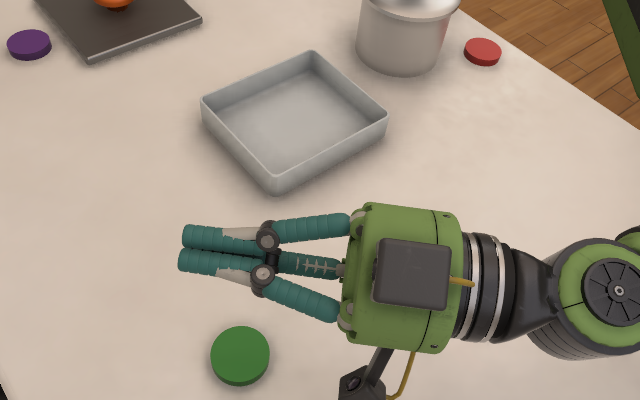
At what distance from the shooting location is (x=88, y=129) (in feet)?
2.025

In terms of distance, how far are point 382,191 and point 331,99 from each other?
0.473ft

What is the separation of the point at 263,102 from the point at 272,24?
0.157 meters

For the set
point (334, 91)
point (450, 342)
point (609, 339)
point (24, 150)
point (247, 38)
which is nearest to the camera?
point (609, 339)

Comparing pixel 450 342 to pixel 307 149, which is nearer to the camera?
pixel 450 342

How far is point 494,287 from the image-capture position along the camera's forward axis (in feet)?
0.999

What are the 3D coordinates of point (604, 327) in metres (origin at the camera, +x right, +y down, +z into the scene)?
(0.149, 0.067, 0.299)

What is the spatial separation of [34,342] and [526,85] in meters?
0.618

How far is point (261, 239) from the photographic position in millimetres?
323

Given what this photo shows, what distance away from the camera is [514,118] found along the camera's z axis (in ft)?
2.246

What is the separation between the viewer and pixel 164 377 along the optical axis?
458mm

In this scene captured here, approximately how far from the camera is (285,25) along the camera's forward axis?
762 millimetres

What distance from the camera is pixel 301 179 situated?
584 millimetres

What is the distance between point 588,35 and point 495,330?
236.0 centimetres

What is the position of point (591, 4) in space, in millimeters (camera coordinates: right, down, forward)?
(1176, -847, 2471)

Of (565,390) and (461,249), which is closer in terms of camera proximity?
(461,249)

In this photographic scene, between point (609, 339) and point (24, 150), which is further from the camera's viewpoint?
point (24, 150)

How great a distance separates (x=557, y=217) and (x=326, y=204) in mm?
242

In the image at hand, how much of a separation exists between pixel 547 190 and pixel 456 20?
1.015 feet

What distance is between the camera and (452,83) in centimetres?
71.6

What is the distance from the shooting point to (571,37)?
90.73 inches

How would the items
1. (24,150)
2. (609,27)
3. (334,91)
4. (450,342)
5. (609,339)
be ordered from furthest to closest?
(609,27) > (334,91) > (24,150) > (450,342) > (609,339)

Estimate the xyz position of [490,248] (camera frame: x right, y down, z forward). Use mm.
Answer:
(94, 27, 315)
